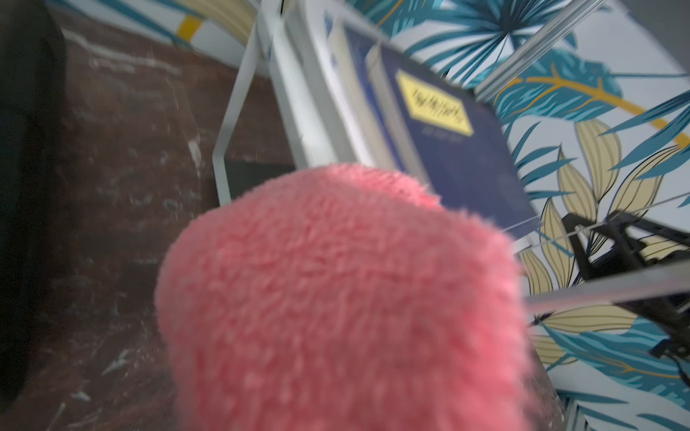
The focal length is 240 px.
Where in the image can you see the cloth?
(343, 299)

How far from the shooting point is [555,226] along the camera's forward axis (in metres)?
0.585

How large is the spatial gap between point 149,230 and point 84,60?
0.618ft

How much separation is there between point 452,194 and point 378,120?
5.9 cm

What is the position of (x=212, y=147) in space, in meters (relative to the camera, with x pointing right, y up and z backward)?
(-0.160, 0.077, -0.294)

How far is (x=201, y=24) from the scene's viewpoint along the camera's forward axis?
1.089ft

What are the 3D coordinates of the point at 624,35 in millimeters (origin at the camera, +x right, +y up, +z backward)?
(572, 342, -492)

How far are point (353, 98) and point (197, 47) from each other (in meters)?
0.348

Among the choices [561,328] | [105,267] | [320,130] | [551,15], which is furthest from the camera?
[561,328]

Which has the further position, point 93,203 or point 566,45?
point 566,45

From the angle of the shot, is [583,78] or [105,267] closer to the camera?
[105,267]

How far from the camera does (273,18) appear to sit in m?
0.163

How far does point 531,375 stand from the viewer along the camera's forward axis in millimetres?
506

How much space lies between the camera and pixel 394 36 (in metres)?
0.455

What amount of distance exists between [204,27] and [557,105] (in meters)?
0.741

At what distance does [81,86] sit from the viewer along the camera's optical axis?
23.7 centimetres

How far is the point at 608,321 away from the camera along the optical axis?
52.6 cm

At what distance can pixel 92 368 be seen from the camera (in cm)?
16.9
